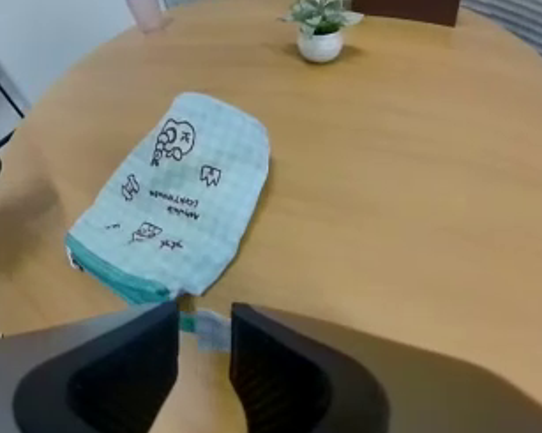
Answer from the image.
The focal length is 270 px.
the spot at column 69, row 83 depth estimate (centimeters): 42.9
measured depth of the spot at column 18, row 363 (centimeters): 4.3
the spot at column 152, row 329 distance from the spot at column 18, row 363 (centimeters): 4.5
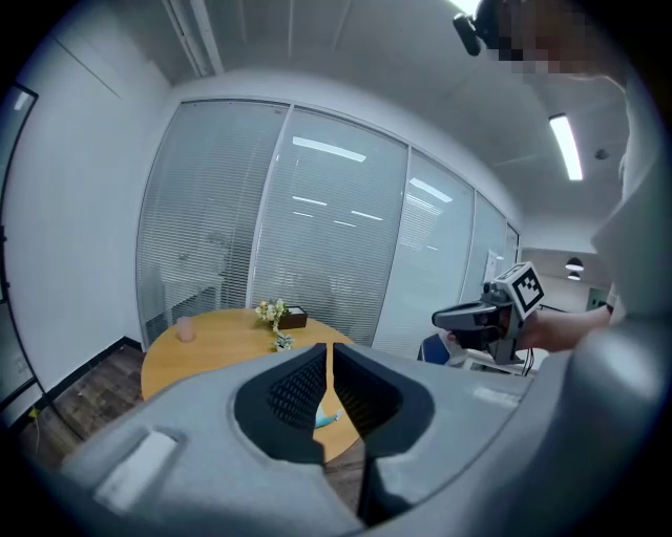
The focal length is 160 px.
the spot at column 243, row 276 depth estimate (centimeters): 109.2
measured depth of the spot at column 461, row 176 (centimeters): 154.2
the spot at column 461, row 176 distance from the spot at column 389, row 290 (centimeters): 177.3
